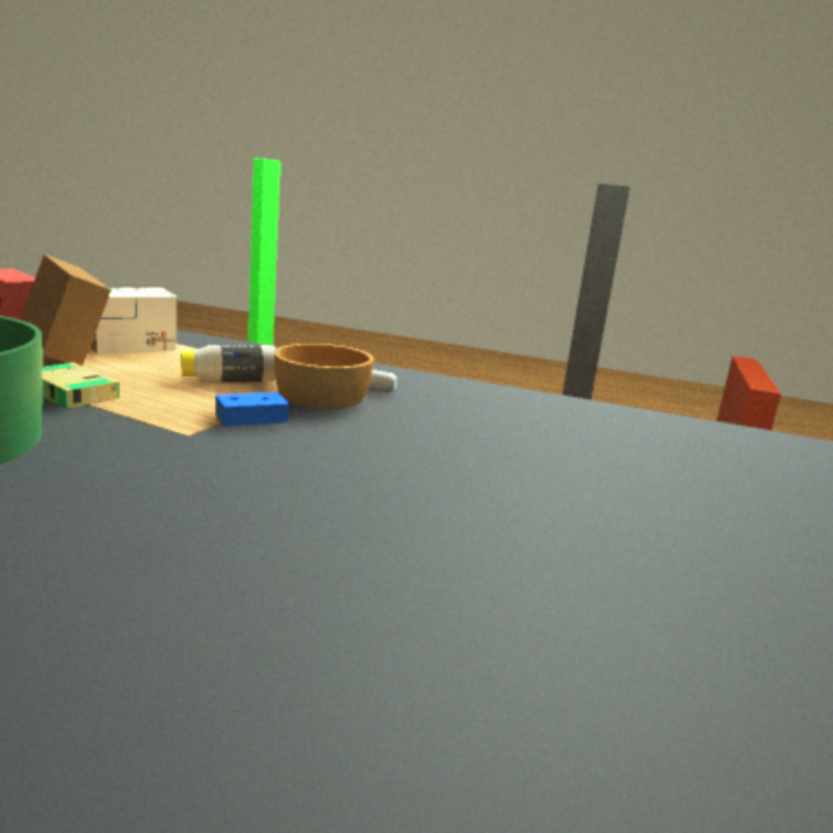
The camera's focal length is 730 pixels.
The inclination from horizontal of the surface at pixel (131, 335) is 90 deg.
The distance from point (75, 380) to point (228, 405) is 6.5 in.
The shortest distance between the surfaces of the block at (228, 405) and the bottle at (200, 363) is 3.5 in.
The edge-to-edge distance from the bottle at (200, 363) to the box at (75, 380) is 3.2 in.
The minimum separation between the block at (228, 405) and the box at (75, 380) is 4.2 in.
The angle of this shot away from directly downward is 72 deg.
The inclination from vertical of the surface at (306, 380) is 5 deg.
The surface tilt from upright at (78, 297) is 0 deg.
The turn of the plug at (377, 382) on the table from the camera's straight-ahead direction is 76 deg.
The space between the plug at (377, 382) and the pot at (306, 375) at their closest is 0.4 in.
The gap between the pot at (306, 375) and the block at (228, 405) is 1.0 in.
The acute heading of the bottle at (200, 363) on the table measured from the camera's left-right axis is 21 deg.
